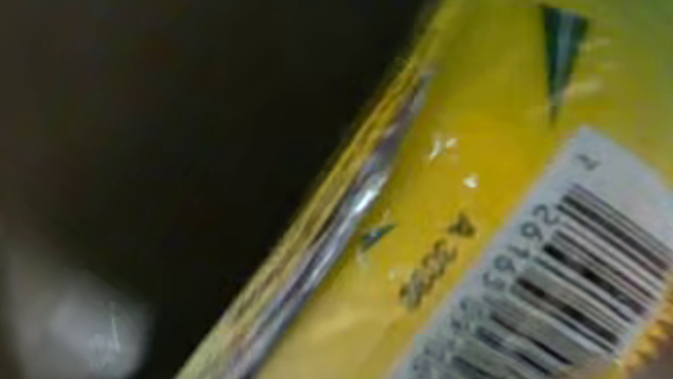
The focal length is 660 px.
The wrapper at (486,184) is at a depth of 66 mm.
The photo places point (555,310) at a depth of 67 mm.
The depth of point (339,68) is 86 mm.
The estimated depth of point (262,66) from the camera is 85 mm.
